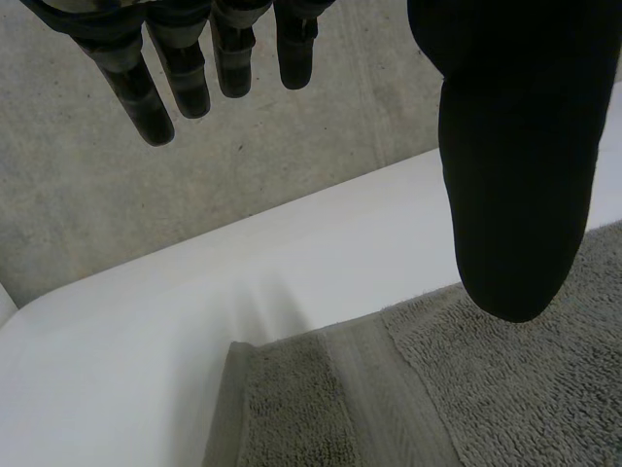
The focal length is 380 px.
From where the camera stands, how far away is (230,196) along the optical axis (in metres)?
0.564

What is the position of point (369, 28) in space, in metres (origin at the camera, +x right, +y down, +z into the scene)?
(0.084, -0.304, 0.554)

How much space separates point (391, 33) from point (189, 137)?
334mm

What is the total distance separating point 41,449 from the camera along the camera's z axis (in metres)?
0.257

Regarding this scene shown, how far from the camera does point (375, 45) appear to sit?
22.18 inches

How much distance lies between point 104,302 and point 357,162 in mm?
404

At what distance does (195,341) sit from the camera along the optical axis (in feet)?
1.057

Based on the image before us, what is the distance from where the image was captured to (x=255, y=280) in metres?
0.393

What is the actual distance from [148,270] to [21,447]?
0.820 ft

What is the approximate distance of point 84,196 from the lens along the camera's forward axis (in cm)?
50.7

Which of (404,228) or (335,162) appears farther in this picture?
(335,162)

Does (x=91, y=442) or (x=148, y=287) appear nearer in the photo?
(x=91, y=442)

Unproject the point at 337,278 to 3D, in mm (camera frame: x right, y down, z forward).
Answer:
(24, 39, 354)

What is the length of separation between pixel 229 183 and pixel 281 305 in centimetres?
27.6

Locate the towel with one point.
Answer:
(505, 389)

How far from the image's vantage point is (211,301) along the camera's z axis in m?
0.379

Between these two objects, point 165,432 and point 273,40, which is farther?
point 273,40

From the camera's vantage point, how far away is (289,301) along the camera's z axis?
1.121 ft
